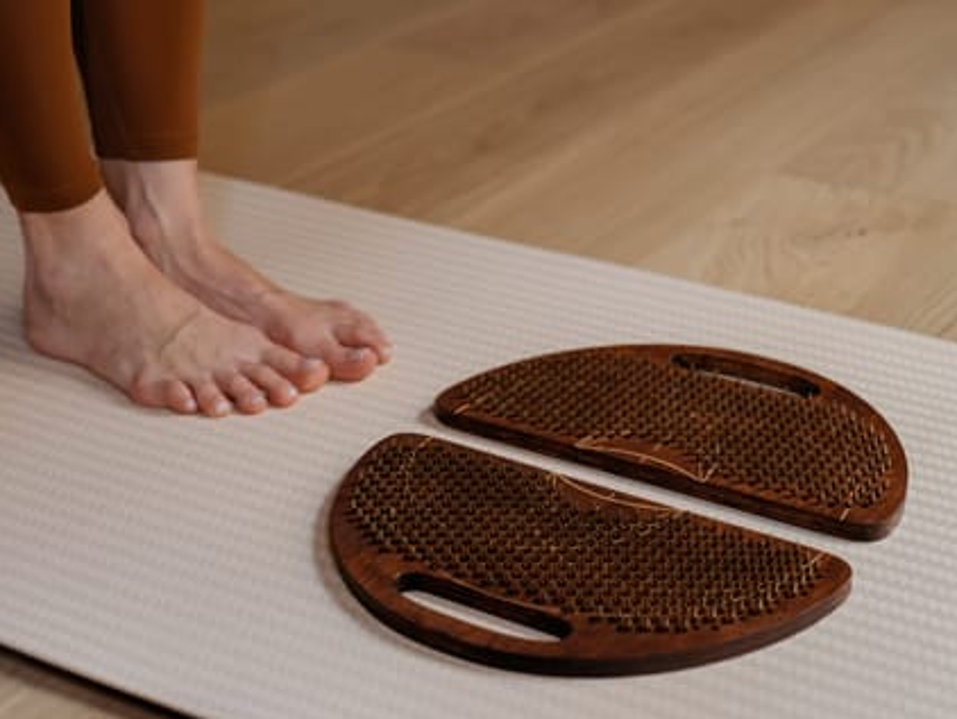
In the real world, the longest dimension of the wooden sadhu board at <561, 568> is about 31.0 cm.
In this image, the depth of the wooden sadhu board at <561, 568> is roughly 143.7 cm.
